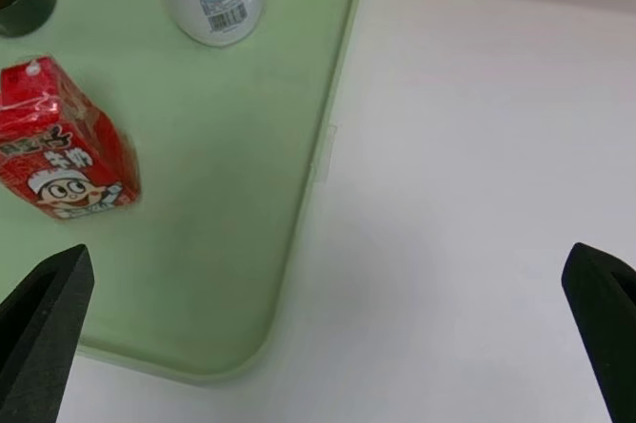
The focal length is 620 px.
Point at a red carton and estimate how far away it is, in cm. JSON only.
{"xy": [32, 131], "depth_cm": 24.0}
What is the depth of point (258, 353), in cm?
29.6
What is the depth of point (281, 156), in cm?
31.4
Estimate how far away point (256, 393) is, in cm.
29.5
